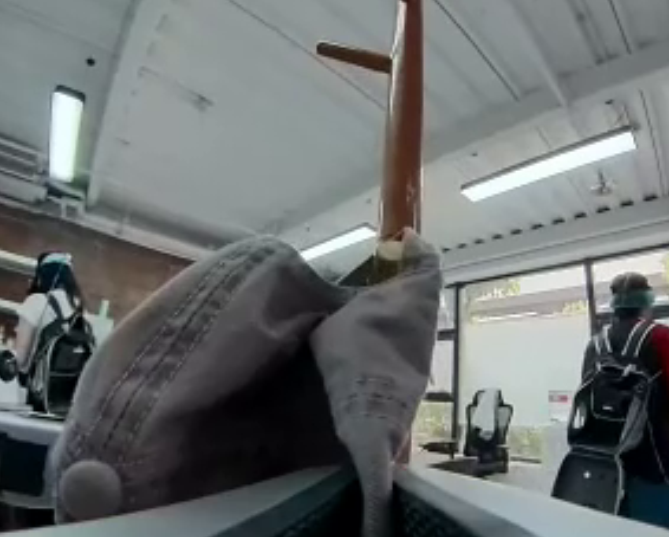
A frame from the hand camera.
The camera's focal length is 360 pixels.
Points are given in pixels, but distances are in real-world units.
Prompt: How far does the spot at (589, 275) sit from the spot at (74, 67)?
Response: They're about 4.86 metres apart.

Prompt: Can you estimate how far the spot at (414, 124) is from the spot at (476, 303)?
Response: Just about 4.25 metres.

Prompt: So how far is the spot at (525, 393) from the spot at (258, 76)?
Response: Best guess: 3.80 metres.

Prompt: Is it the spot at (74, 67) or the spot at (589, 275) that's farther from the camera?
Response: That would be the spot at (589, 275).

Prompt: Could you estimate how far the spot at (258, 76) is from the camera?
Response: Estimated at 2.15 metres.

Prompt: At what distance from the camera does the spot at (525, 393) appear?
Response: Estimated at 3.36 metres.

